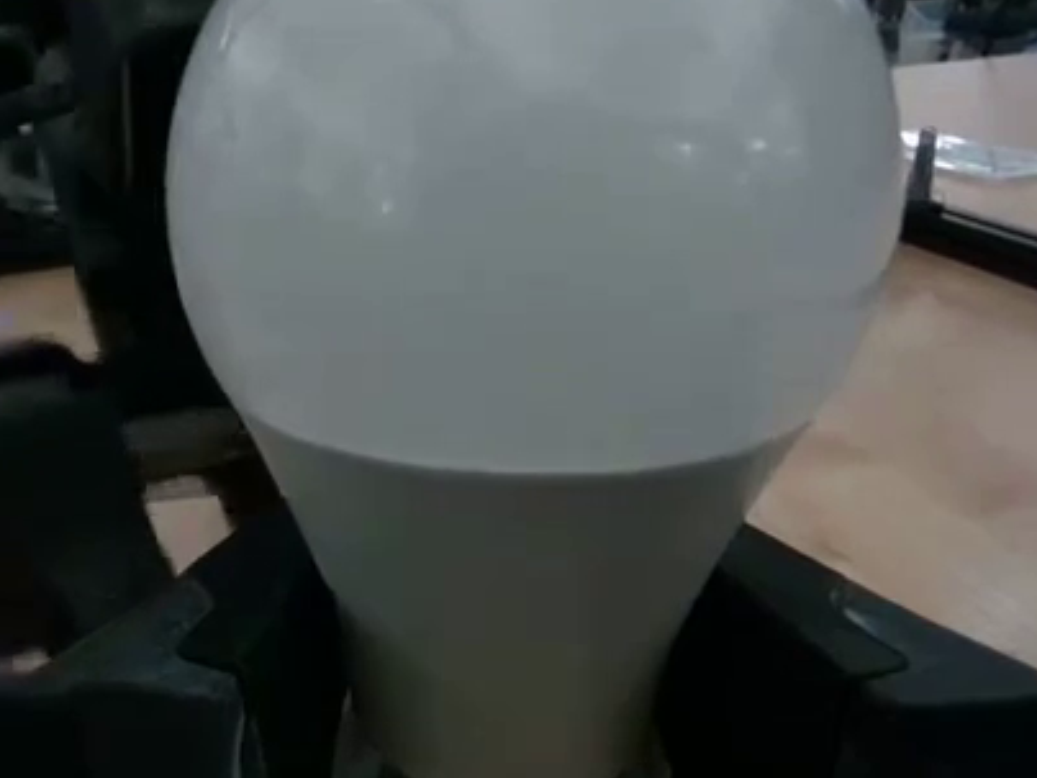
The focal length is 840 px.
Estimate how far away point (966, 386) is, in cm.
31.4
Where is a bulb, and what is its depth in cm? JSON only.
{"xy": [532, 286], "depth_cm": 5.6}
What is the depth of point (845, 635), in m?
0.064
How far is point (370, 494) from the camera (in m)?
0.063
